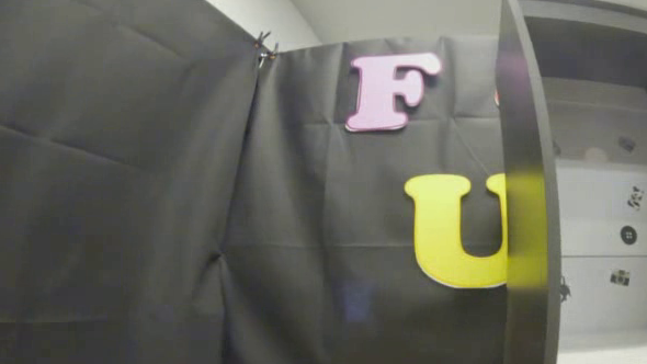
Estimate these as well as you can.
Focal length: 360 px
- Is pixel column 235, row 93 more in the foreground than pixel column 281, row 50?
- yes
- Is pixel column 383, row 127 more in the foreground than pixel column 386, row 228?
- no
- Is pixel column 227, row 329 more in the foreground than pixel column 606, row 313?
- no
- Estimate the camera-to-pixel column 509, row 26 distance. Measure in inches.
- approximately 19.7 in
